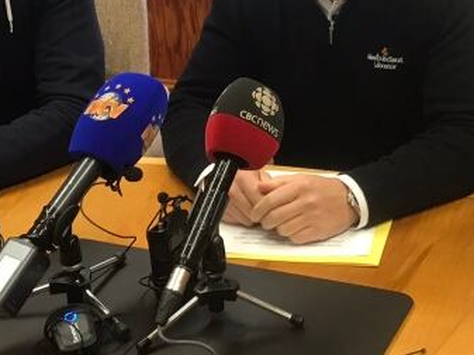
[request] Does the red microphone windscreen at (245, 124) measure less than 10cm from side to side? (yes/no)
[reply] yes
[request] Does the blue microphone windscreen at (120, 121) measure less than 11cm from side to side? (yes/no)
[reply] yes
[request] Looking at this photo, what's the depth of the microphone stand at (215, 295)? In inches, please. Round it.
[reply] 56in
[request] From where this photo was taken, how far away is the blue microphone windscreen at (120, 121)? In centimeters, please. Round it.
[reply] 140cm
